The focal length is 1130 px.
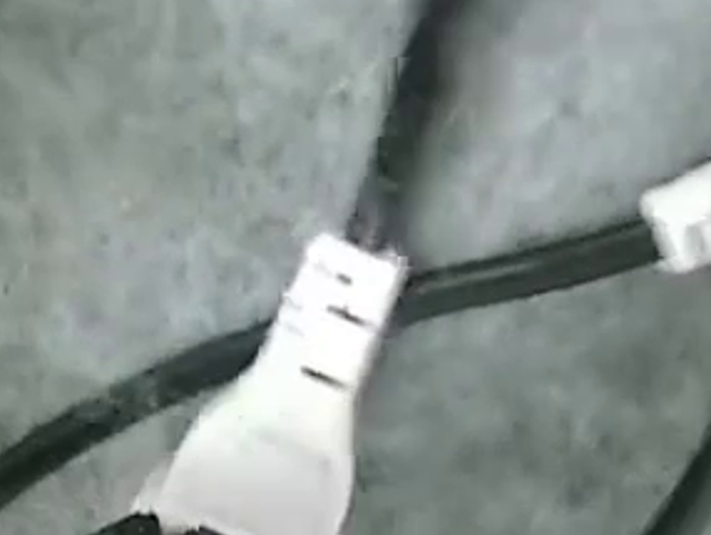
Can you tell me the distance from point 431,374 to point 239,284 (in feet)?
0.080

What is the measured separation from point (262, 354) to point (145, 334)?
14mm

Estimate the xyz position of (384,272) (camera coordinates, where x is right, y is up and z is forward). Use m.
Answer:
(0.003, -0.001, 0.127)

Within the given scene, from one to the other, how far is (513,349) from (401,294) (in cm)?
1.5

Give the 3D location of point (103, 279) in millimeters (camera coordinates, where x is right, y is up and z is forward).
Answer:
(-28, -1, 125)

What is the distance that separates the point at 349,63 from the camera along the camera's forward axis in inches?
4.82

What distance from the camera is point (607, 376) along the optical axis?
0.134 metres

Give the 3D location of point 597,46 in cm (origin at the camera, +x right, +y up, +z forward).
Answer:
(2.5, 2.3, 12.4)

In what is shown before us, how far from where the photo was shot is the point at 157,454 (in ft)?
0.433

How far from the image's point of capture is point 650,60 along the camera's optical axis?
0.408 feet

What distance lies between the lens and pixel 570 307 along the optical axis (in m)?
0.131

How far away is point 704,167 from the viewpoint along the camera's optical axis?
0.421 feet

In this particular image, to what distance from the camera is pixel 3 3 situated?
0.386 feet

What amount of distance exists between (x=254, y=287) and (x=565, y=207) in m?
0.035

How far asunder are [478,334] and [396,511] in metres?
0.024

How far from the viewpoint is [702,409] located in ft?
0.448

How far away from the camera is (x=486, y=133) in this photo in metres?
0.126
